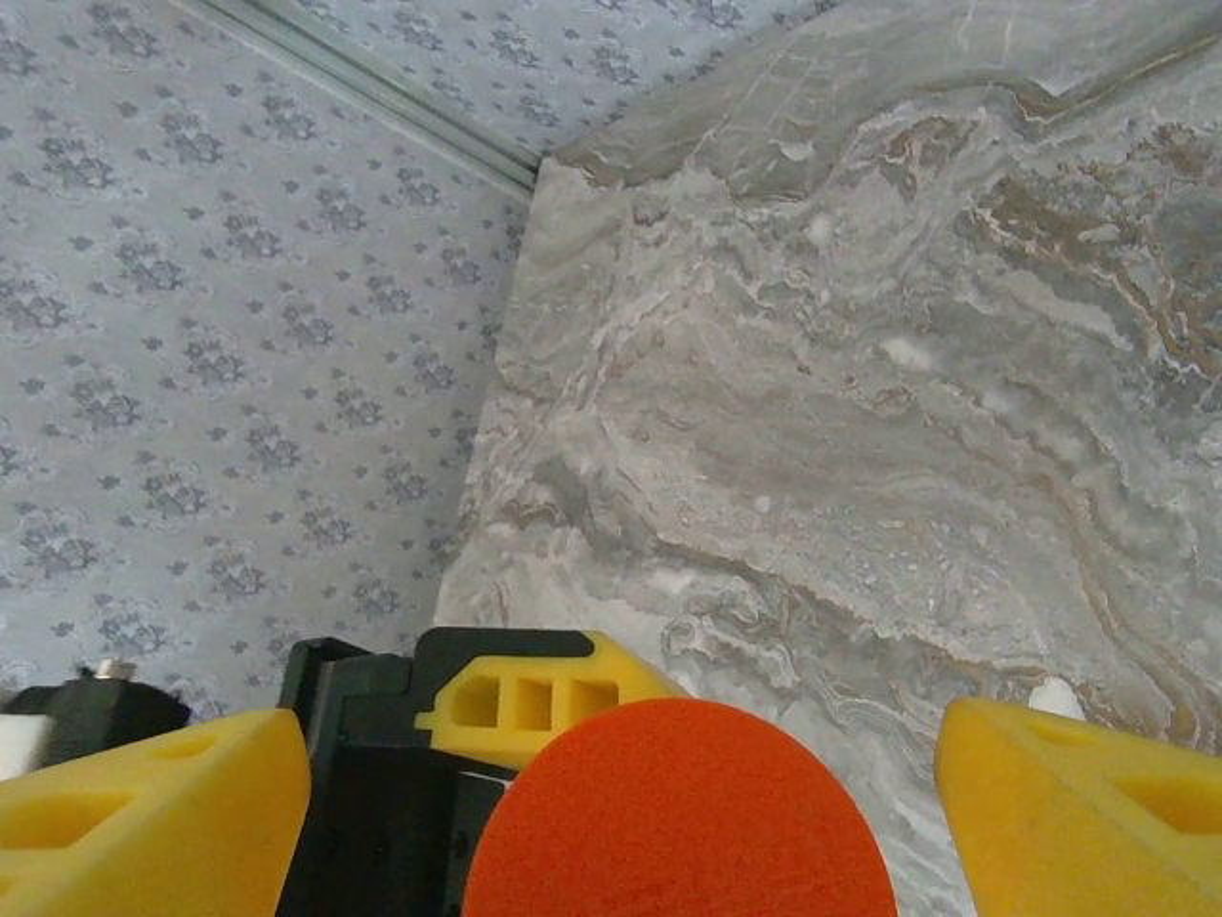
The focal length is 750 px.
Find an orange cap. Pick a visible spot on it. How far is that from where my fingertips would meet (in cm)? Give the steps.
Where the fingertips would meet: at (622, 741), depth ≈ 9.3 cm
Orange cap: at (673, 807), depth ≈ 8.4 cm
Ahead = object depth - fingertip depth = 8.4 - 9.3 = -0.9 cm
Right of the fingertips ≈ 0.6 cm
Down from the fingertips ≈ 0.4 cm
Straight-line distance = √(ahead² + right² + down²) = √((-0.9)² + 0.6² + 0.4²) = 1.2 cm
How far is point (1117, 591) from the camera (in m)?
0.289
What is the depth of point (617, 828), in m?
0.085
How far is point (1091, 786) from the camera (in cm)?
6.8
